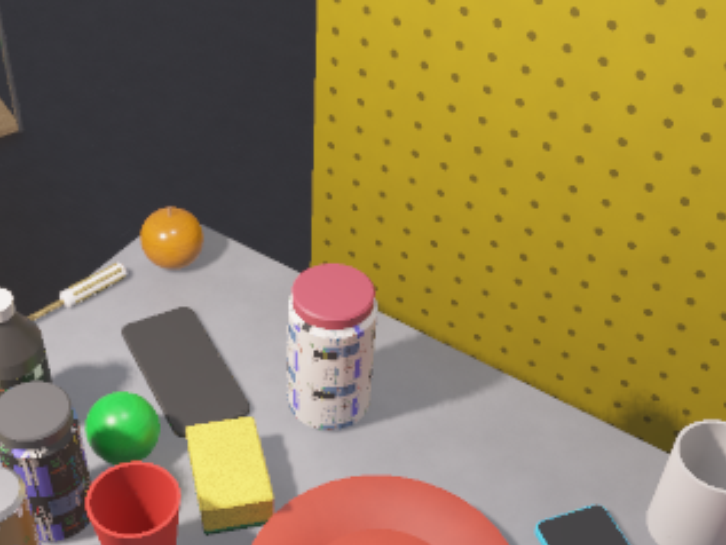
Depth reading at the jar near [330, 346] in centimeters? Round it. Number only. 98
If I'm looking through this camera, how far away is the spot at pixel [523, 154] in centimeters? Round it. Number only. 136
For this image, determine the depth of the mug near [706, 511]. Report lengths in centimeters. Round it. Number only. 93
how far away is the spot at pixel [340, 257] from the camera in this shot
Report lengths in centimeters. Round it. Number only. 165
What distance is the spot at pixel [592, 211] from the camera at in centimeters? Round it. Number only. 135
